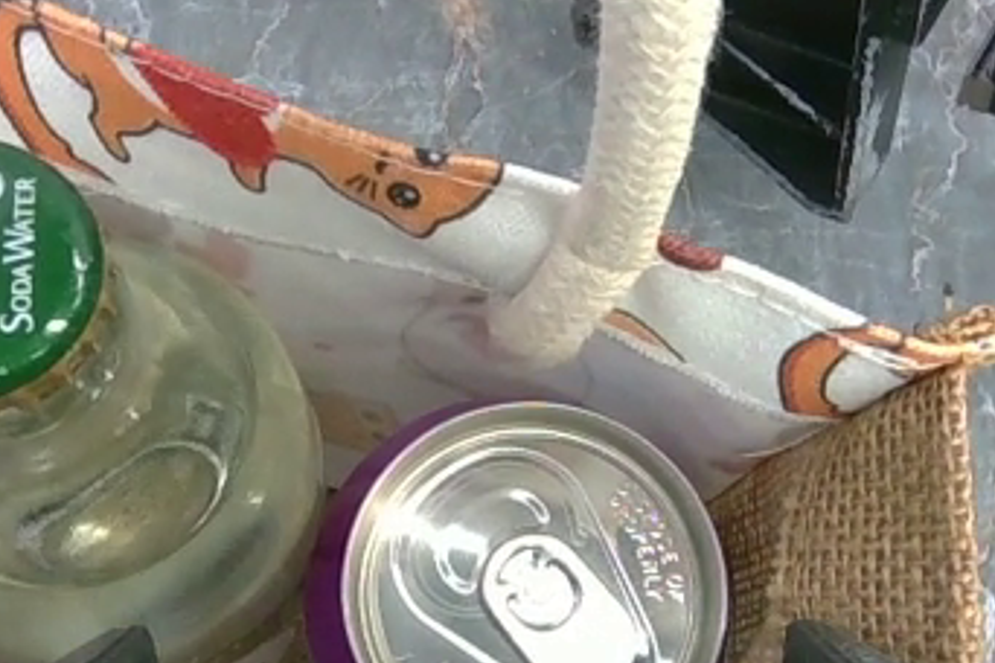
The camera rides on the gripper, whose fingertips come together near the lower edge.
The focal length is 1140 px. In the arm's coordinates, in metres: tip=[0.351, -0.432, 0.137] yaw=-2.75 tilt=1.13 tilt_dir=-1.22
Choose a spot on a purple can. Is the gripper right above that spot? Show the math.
Purple can: pixel (530, 606)
Where the gripper would land: (461, 653)
Gap right in the image ≈ 0.009 m
Gap up in the image ≈ 0.007 m
Image right, in the arm's axes = (cos(yaw), sin(yaw)) = (cos(-2.75), sin(-2.75)) = (-0.924, -0.382)
Image up, in the arm's axes = (-sin(yaw), cos(yaw)) = (0.382, -0.924)
Move = gap right × image right + gap up × image up = 0.009 × (-0.924, -0.382) + 0.007 × (0.382, -0.924) = (-0.006, -0.010) m
New position = tip + move = (0.351, -0.432) + (-0.006, -0.010) = (0.345, -0.442) m
Distance to move = √((-0.006)² + (-0.010)²) = 0.012 m
Lined up (within 0.02 m)? 0.012 < 0.02, so yes
